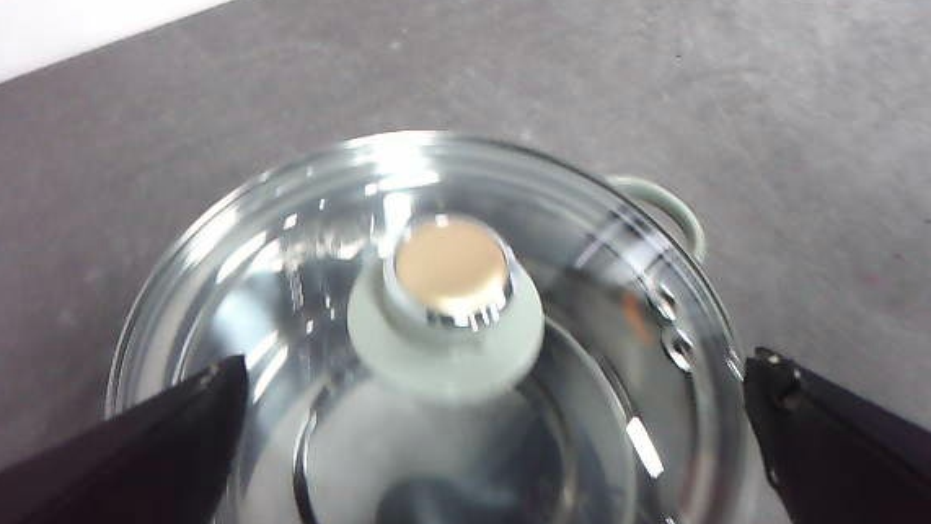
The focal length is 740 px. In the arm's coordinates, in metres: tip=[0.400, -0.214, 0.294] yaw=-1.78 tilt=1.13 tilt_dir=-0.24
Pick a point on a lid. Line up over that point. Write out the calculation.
Lid: at (441, 374)
Going straight down, the gripper lands: below the image
Error right in the image ≈ -0.013 m
Error up in the image ≈ 0.067 m
Image right, in the arm's axes = (cos(yaw), sin(yaw)) = (cos(-1.78), sin(-1.78)) = (-0.208, -0.978)
Image up, in the arm's axes = (-sin(yaw), cos(yaw)) = (0.978, -0.208)
Move = error right * image right + error up * image up = -0.013 * (-0.208, -0.978) + 0.067 * (0.978, -0.208) = (0.068, -0.001) m
Target = tip + move = (0.400, -0.214) + (0.068, -0.001) = (0.468, -0.215) m
Length of the move = sqrt(0.068^2 + (-0.001)^2) = 0.068 m
Lined up already (within 0.02 m)? 0.068 >= 0.02, so no
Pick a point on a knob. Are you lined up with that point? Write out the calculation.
Knob: at (447, 299)
Going straight down, the gripper lands: below the image
Error right in the image ≈ -0.012 m
Error up in the image ≈ 0.079 m
Image right, in the arm's axes = (cos(yaw), sin(yaw)) = (cos(-1.78), sin(-1.78)) = (-0.208, -0.978)
Image up, in the arm's axes = (-sin(yaw), cos(yaw)) = (0.978, -0.208)
Move = error right * image right + error up * image up = -0.012 * (-0.208, -0.978) + 0.079 * (0.978, -0.208) = (0.080, -0.005) m
Target = tip + move = (0.400, -0.214) + (0.080, -0.005) = (0.480, -0.219) m
Length of the move = sqrt(0.080^2 + (-0.005)^2) = 0.080 m
Lined up (within 0.02 m)? 0.080 >= 0.02, so no
